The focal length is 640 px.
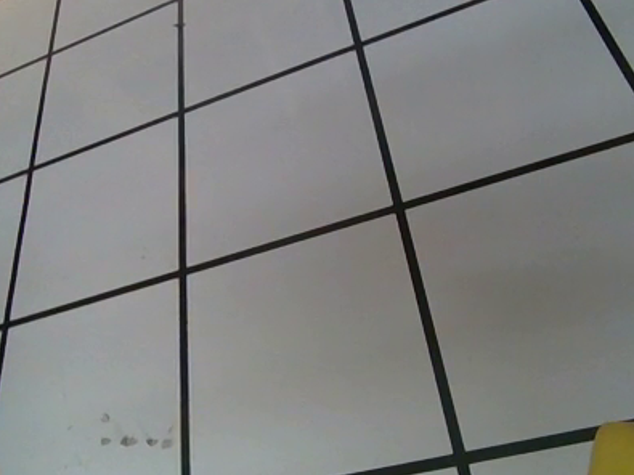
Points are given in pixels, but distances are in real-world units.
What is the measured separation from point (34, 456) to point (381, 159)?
19.4 cm

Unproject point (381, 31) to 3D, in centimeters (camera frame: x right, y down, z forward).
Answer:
(3.1, -10.2, 31.3)

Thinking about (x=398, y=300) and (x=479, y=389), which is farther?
(x=398, y=300)

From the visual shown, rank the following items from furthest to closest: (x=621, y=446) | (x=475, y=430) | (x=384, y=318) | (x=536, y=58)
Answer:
(x=536, y=58), (x=384, y=318), (x=475, y=430), (x=621, y=446)

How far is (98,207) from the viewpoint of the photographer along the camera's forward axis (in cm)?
31.9

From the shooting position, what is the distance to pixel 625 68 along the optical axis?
0.845ft

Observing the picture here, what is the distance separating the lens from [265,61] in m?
0.330

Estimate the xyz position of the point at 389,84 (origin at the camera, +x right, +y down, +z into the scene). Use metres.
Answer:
(0.033, -0.071, 0.294)

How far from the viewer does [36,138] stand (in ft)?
1.208

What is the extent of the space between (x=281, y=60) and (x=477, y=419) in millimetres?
202

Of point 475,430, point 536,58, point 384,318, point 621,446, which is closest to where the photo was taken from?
point 621,446

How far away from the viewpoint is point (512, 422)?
0.682 ft

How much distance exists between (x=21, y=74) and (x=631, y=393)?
391mm

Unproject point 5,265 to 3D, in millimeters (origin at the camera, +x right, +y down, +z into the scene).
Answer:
(-164, 15, 322)

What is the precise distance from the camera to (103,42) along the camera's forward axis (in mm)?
391

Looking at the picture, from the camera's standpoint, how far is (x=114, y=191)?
0.321 metres

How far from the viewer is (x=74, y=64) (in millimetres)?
390

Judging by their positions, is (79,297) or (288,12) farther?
(288,12)

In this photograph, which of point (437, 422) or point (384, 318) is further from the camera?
point (384, 318)

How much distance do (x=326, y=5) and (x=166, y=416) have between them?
0.222 m

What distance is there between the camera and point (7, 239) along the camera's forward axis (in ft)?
1.088

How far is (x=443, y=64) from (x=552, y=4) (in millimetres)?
54

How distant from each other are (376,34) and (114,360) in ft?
0.647
